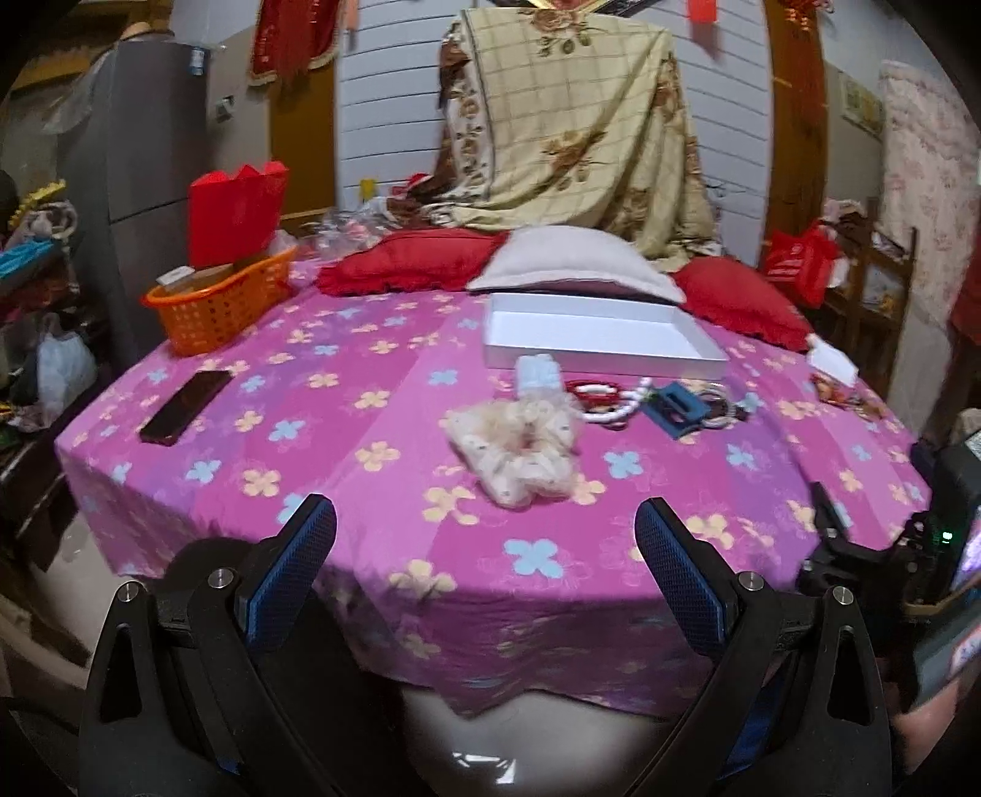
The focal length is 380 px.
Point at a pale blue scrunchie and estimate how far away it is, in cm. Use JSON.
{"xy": [538, 374], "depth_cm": 39.0}
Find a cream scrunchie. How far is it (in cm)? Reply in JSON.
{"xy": [517, 453], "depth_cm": 30.8}
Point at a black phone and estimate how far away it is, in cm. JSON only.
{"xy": [184, 408], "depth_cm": 37.6}
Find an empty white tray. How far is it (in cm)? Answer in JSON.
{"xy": [603, 363], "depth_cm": 45.7}
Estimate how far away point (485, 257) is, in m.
0.746
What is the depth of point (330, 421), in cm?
37.9
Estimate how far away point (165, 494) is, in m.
0.271
